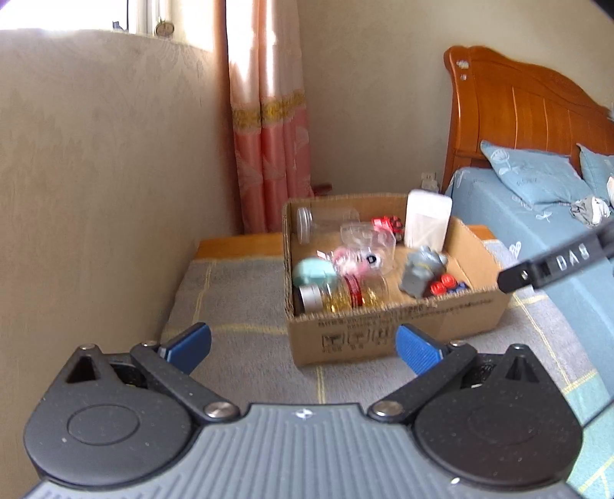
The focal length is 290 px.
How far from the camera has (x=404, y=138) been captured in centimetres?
126.1

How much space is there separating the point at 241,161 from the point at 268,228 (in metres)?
0.20

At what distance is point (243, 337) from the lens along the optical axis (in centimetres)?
30.4

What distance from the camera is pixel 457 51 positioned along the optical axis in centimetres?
92.0

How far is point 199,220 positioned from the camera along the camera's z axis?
1.638ft

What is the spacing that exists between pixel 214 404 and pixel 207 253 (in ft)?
1.36

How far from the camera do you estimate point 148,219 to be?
0.32 meters

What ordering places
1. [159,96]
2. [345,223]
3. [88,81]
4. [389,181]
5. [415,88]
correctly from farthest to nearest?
[389,181]
[415,88]
[345,223]
[159,96]
[88,81]

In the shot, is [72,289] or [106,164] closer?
[72,289]

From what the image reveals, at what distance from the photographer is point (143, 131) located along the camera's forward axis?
0.956ft

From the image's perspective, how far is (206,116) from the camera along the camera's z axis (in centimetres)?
51.7

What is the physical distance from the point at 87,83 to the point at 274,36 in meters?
0.48

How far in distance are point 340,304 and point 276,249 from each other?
192 millimetres

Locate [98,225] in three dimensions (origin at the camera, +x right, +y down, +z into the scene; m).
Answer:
(-0.194, -0.031, 0.220)

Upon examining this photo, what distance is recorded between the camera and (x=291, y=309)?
24.3 centimetres

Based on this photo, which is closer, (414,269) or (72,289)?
(72,289)

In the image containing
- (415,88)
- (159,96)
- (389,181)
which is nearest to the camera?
(159,96)

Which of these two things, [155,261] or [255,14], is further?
[255,14]

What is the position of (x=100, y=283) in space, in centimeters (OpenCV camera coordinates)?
(-19.2, 2.4, 22.0)

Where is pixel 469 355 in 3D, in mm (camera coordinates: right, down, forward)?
(56, 33, 81)

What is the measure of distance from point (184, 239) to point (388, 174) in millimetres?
1192

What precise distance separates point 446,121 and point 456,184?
0.35 meters

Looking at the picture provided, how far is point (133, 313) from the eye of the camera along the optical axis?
10.75 inches
